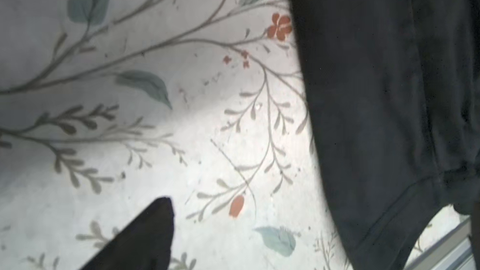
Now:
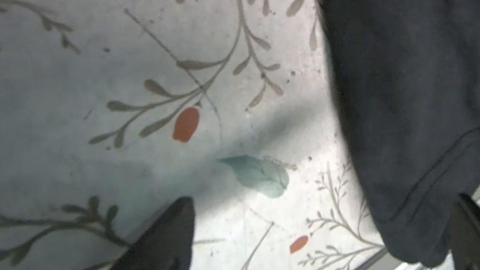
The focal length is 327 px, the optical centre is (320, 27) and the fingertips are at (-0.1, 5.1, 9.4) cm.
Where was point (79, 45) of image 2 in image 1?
[187, 161]
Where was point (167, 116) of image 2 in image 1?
[227, 200]
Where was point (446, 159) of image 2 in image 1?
[397, 204]
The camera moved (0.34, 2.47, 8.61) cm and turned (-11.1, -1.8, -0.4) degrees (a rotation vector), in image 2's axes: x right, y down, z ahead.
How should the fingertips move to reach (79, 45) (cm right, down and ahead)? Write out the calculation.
Match in image 1: (187, 161)
Lens distortion: small
Without the rotation = (187, 161) rotated by (11.1, 1.8, 0.4) degrees = (205, 90)
Parallax in x = 205 - 79 = 126 px
Pixels from centre = 205 - 320 = -115 px
Depth = (focal length * move right - pixels from centre * move ahead) / parallax = (327 * 0.34 - (-115) * 8.61) / 126 = (111.18 - (-990.15)) / 126 = 1101.33 / 126 = 8.7 cm
Right of the camera = (x - centre x) * depth / focal length = (79 - 320) * 8.7 / 327 = -6.4 cm
Down from the camera = (y - centre y) * depth / focal length = (45 - 27) * 8.7 / 327 = 0.5 cm
From the fingertips = (right, down, depth) - fingertips = (-6.4, 0.5, 8.7) - (-0.1, 5.1, 9.4) = (-6.3, -4.6, -0.7) cm
Between the fingers? no
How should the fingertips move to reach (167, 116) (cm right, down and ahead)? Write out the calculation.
Match in image 1: (227, 200)
Lens distortion: small
Without the rotation = (227, 200) rotated by (11.1, 1.8, 0.4) degrees = (244, 124)
Parallax in x = 244 - 167 = 77 px
Pixels from centre = 244 - 320 = -76 px
Depth = (focal length * move right - pixels from centre * move ahead) / parallax = (327 * 0.34 - (-76) * 8.61) / 77 = (111.18 - (-654.36)) / 77 = 765.54 / 77 = 9.9 cm
Right of the camera ≈ -4.7 cm
Down from the camera ≈ 2.5 cm
From the fingertips = (right, down, depth) - fingertips = (-4.7, 2.5, 9.9) - (-0.1, 5.1, 9.4) = (-4.6, -2.6, 0.5) cm
Between the fingers? no
